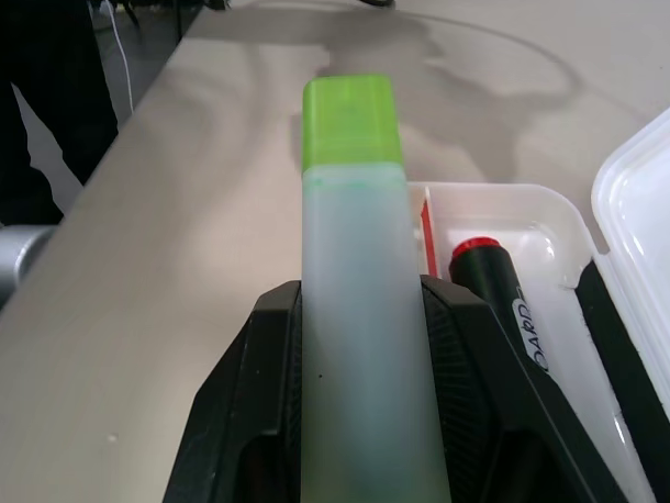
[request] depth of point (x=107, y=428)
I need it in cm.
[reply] Around 13.0 cm.
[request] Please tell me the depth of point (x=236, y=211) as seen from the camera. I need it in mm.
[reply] Estimated at 193 mm.
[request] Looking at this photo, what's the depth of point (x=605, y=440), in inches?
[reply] The camera is 5.0 in from point (x=605, y=440).
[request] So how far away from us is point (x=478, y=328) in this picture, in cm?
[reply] The camera is 7.1 cm from point (x=478, y=328).
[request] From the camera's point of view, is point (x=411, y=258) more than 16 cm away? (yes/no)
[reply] no
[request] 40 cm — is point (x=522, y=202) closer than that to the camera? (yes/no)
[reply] yes
